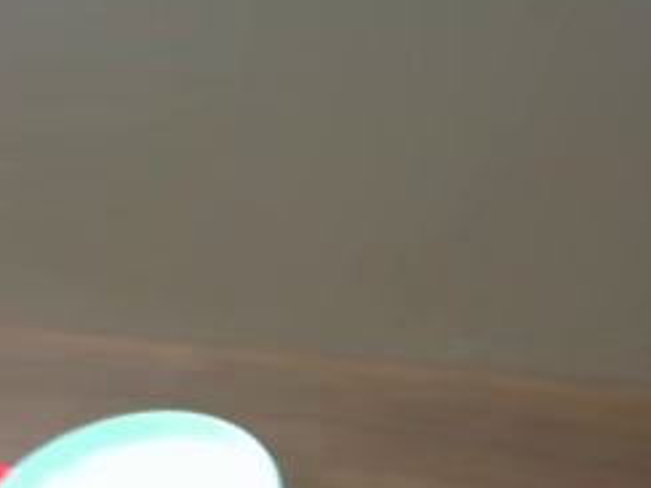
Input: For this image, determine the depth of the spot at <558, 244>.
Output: Roughly 59.4 centimetres.
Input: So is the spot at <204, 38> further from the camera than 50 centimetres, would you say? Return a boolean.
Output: True
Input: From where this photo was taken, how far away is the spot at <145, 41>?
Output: The spot at <145, 41> sits about 63.5 centimetres away.
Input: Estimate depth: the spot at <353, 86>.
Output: It's about 59.7 centimetres away.
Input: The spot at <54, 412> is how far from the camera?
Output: I'd estimate 65.3 centimetres.
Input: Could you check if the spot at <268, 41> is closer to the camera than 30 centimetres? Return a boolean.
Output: False
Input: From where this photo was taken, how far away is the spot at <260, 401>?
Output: 63.6 centimetres.
